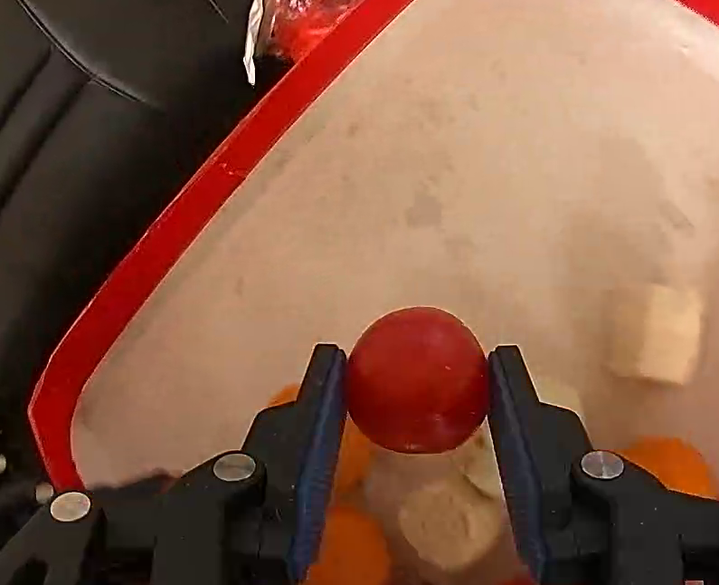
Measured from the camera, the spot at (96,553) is 0.07 meters away.
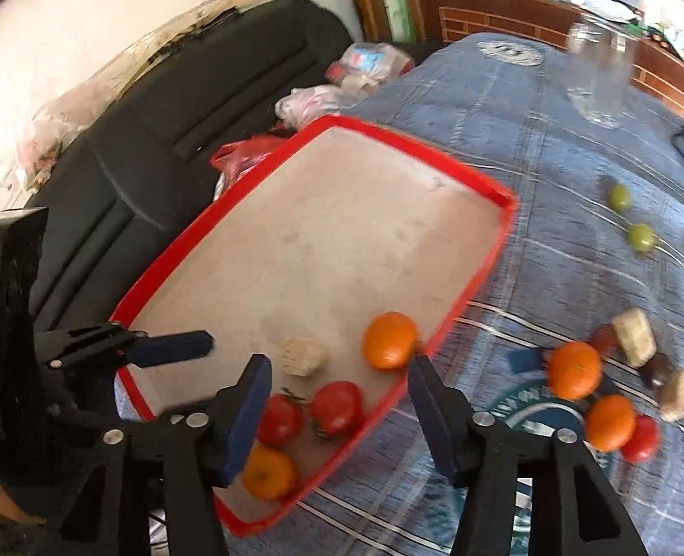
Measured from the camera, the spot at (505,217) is 0.20 meters away.
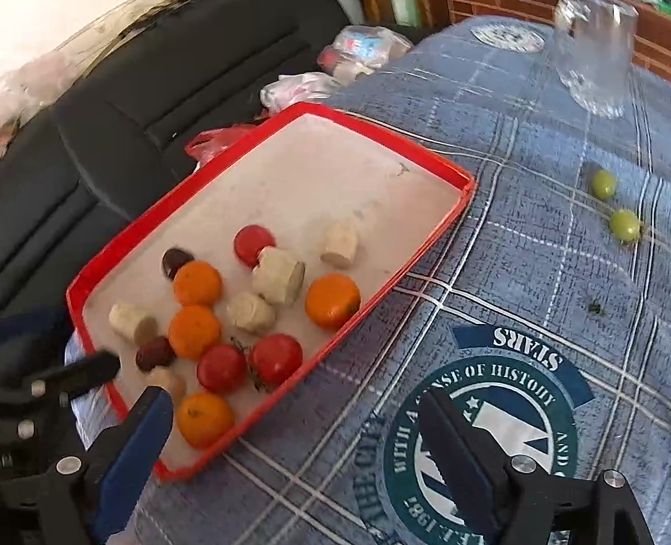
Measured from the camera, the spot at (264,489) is 0.18 meters away.
